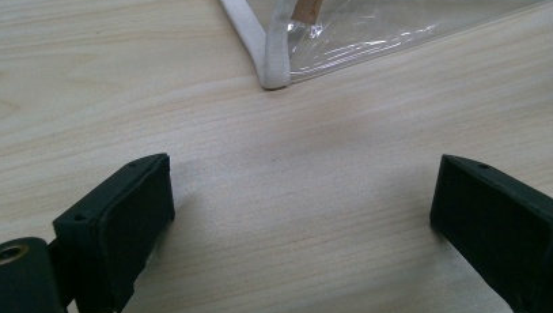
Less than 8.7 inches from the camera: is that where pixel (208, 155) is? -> yes
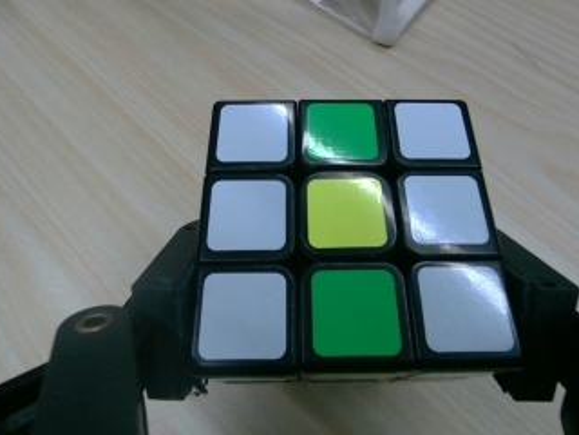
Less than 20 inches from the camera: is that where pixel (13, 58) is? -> yes
